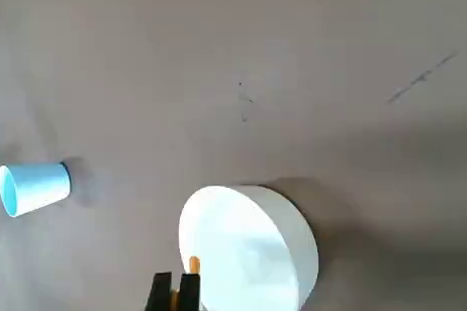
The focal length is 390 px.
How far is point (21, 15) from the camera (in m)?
0.614
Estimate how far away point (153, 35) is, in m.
0.381
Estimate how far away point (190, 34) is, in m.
0.342
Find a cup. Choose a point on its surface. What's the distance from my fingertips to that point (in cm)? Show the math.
Where the fingertips would meet: at (180, 290), depth ≈ 15.6 cm
Cup: at (32, 186), depth ≈ 54.6 cm
Ahead = object depth - fingertip depth = 54.6 - 15.6 = 39.0 cm
Right of the fingertips ≈ -22.7 cm
Down from the fingertips ≈ -0.8 cm
Distance = sqrt(ahead^2 + right^2 + down^2) = sqrt(39.0^2 + (-22.7)^2 + (-0.8)^2) = 45.1 cm
